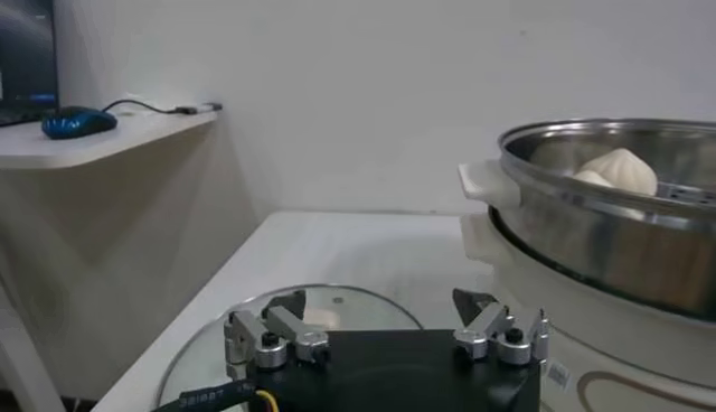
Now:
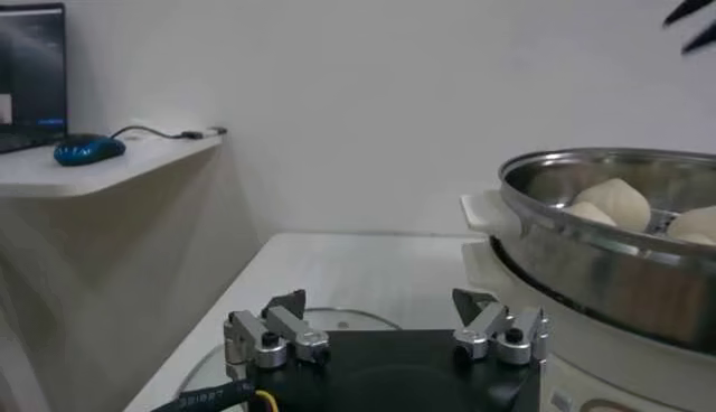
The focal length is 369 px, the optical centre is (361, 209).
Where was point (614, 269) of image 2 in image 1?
[618, 235]
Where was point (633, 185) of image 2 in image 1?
[639, 155]
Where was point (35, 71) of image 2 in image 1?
[23, 44]
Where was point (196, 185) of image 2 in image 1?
[192, 163]
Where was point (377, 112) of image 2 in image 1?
[376, 86]
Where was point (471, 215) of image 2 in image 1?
[468, 183]
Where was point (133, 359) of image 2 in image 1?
[135, 338]
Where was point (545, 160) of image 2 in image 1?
[548, 131]
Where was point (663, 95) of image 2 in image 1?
[674, 66]
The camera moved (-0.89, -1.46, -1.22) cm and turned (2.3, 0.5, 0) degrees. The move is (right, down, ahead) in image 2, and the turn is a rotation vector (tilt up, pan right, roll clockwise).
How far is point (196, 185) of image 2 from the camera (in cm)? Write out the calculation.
Same point in image 1: (192, 163)
Lens distortion: small
With the camera's turn undone = (192, 163) rotated by (-2.3, -0.5, 0) degrees = (189, 178)
Parallax in x = 189 - 196 = -7 px, too small to triangulate
Depth by eye ≈ 77.2 cm
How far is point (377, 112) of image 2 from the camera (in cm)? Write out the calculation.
Same point in image 1: (376, 86)
Lens distortion: small
With the camera's turn undone = (376, 86) rotated by (-2.3, -0.5, 0) degrees = (373, 102)
Parallax in y = 102 - 112 = -10 px
Pixels from centre = 102 - 209 = -107 px
Depth = (focal length * move down - pixels from centre * move ahead) / parallax = (369 * (-1.46) - (-107) * (-1.22)) / (-10) = (-538.74 - 130.54) / (-10) = -669.28 / (-10) = 66.9 cm
